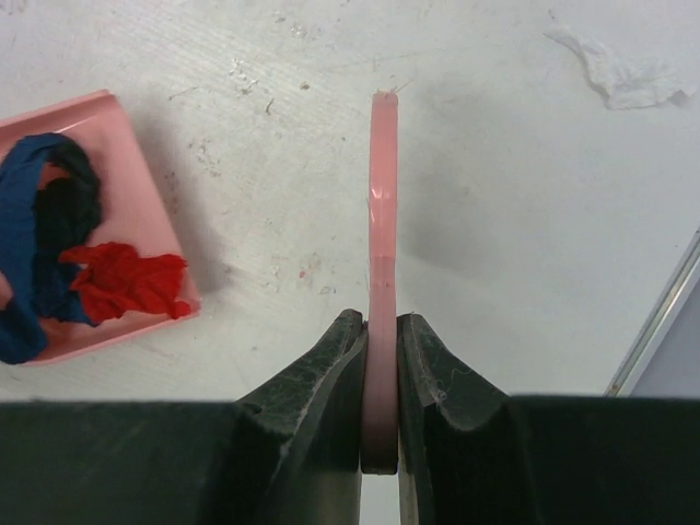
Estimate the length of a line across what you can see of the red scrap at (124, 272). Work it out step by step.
Physical size ≈ 4.7 cm
Edges: (122, 243), (127, 312)
Size in the image = √((127 − 122)² + (312 − 243)²) = 69 px
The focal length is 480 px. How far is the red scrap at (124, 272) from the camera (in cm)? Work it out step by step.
Depth = focal length × physical size ÷ size in the image = 480 × 4.7 ÷ 69 = 32.7 cm
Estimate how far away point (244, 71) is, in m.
0.319
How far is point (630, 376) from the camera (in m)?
0.386
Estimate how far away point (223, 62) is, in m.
0.317
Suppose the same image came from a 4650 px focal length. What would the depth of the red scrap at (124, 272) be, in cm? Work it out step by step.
Depth = focal length × physical size ÷ size in the image = 4650 × 4.7 ÷ 69 = 316.7 cm
